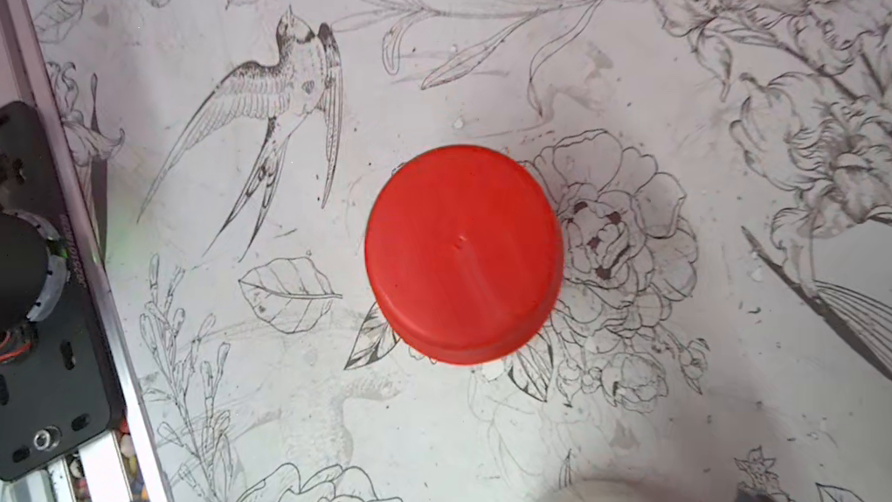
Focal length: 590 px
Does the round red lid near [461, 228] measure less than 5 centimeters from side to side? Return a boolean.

false

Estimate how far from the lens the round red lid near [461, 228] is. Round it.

19 centimeters

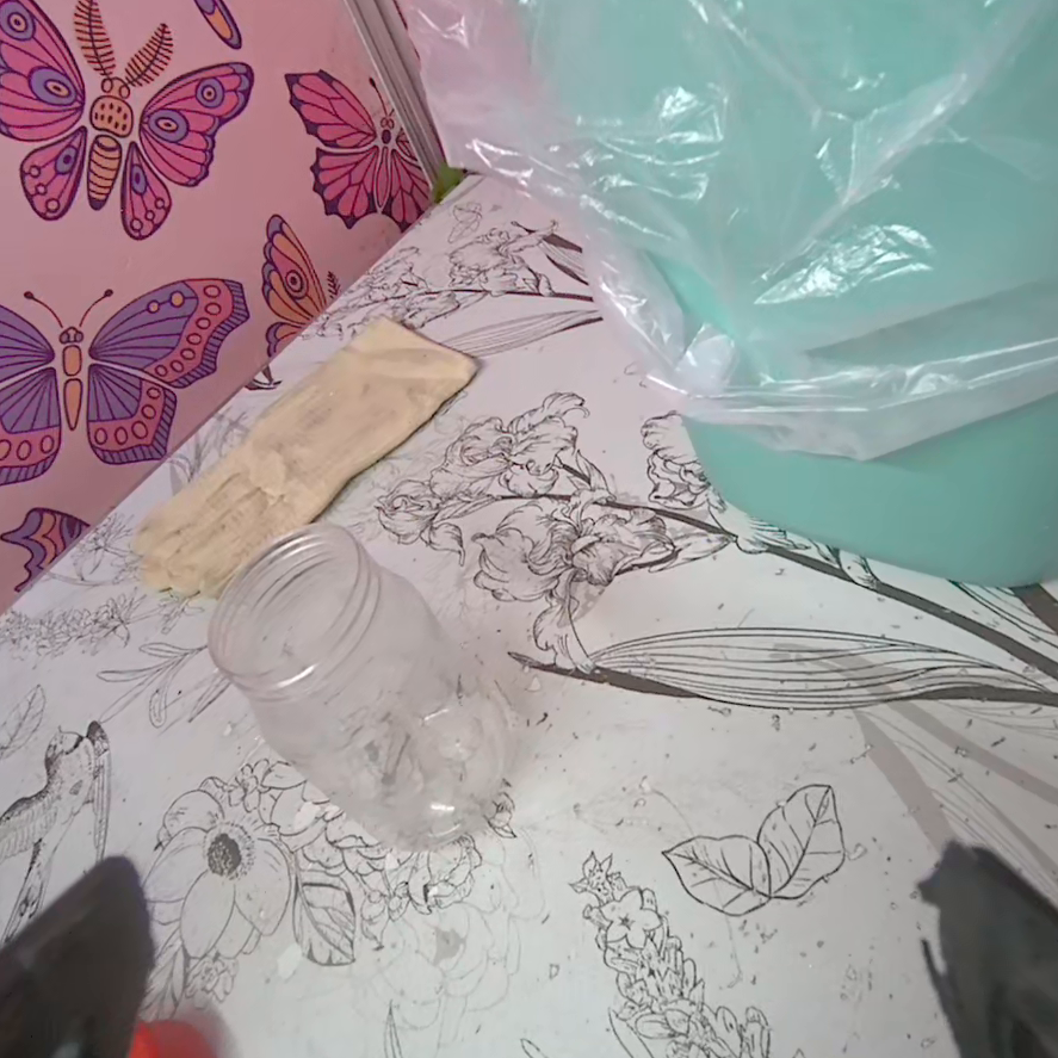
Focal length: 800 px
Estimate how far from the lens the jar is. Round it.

29 centimeters

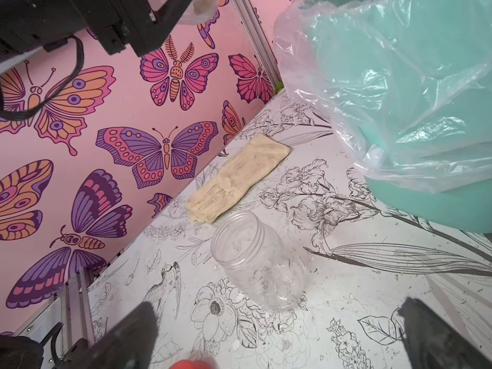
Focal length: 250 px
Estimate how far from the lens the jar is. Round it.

27 centimeters

